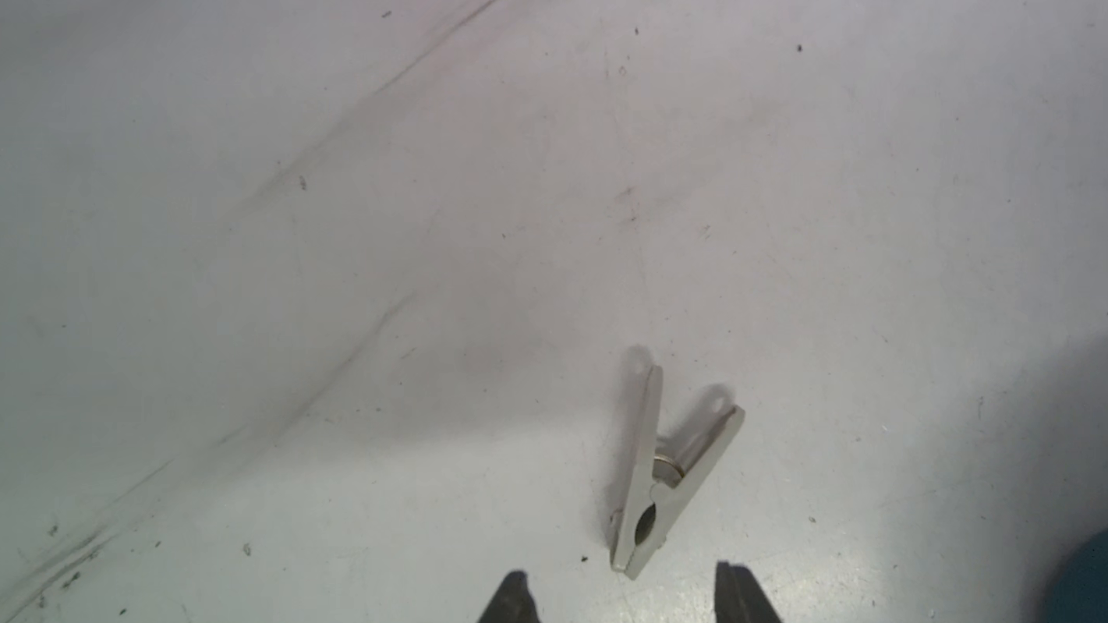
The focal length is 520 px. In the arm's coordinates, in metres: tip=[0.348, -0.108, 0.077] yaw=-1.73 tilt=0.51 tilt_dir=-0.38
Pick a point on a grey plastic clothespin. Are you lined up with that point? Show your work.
Grey plastic clothespin: at (661, 493)
Going straight down, the gripper lands at: (583, 476)
Offset right in the picture ~ 0.023 m
Offset up in the picture ~ -0.004 m
Picture right, in the arm's axes = (cos(yaw), sin(yaw)) = (cos(-1.73), sin(-1.73)) = (-0.159, -0.987)
Picture up, in the arm's axes = (-sin(yaw), cos(yaw)) = (0.987, -0.159)
Move = offset right * picture right + offset up * picture up = 0.023 * (-0.159, -0.987) + (-0.004) * (0.987, -0.159) = (-0.008, -0.022) m
Target = tip + move = (0.348, -0.108) + (-0.008, -0.022) = (0.340, -0.130) m
Length of the move = sqrt((-0.008)**2 + (-0.022)**2) = 0.023 m
Lined up (within 0.02 m)? 0.023 >= 0.02, so no
